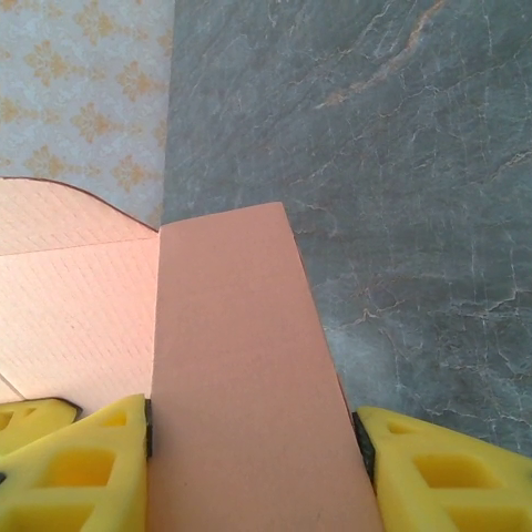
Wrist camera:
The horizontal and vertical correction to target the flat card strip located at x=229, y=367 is 0.008 m to the left and 0.012 m up.
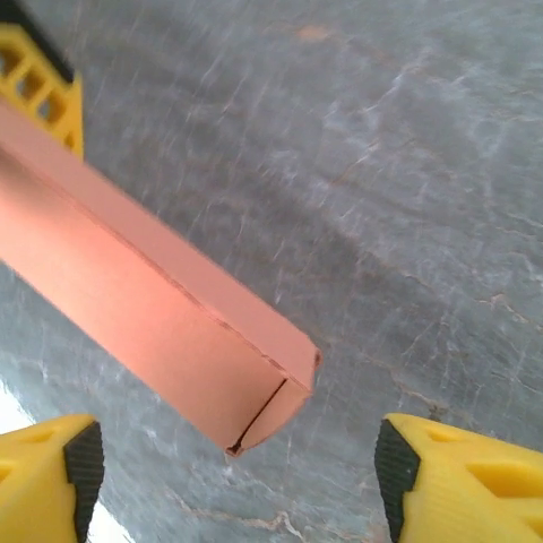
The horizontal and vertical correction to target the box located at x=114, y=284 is 0.035 m to the left and 0.013 m up.
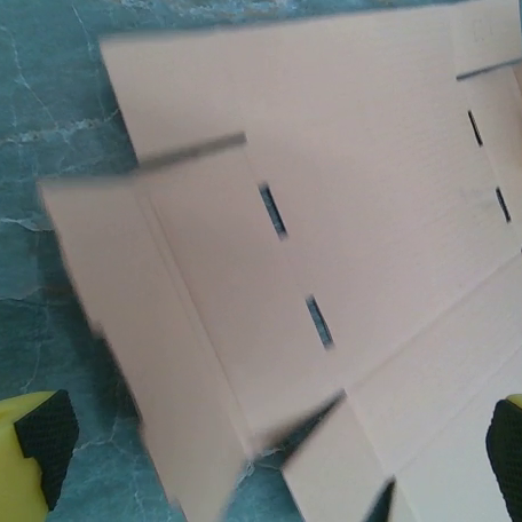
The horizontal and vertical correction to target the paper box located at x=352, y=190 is 0.028 m to the right and 0.012 m up.
